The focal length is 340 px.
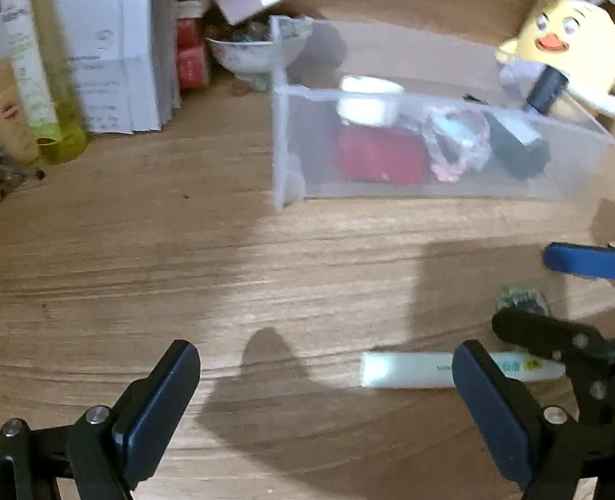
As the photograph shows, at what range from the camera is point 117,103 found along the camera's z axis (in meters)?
0.231

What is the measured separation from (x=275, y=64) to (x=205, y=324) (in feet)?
0.457

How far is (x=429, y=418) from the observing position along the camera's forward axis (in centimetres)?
13.0

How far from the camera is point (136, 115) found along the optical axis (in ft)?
0.793

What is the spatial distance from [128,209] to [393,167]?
0.171 m

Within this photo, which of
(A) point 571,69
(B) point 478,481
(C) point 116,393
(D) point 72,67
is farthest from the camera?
(A) point 571,69

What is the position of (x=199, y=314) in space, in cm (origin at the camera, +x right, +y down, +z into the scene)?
(-5.3, 3.1, 15.9)

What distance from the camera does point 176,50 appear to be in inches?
9.77

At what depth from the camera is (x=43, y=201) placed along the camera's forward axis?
0.670ft

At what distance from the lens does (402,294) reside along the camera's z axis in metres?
0.172

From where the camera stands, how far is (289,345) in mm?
151

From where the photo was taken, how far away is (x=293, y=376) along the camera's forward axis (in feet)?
0.466

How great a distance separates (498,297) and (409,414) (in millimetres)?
88

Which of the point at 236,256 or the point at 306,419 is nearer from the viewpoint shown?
the point at 306,419

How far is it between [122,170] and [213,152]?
2.88 inches

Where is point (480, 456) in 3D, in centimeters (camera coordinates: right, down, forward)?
(7.5, 9.2, 11.7)

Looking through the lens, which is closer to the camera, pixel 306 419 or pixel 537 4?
pixel 306 419
